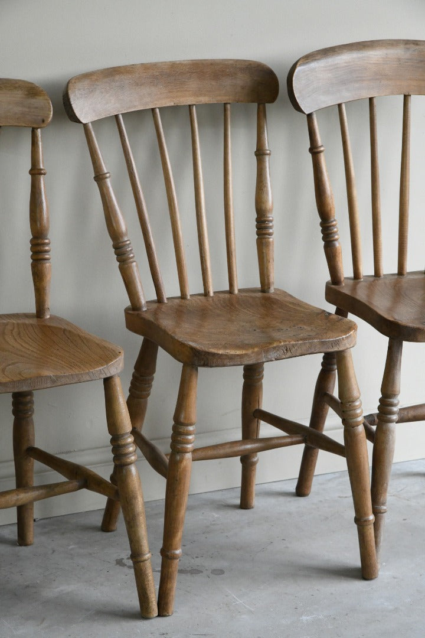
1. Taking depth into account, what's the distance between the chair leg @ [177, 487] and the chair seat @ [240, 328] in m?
0.28 m.
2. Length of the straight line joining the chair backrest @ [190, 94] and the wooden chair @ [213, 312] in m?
0.41 m.
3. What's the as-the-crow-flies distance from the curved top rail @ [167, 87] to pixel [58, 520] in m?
0.85 m.
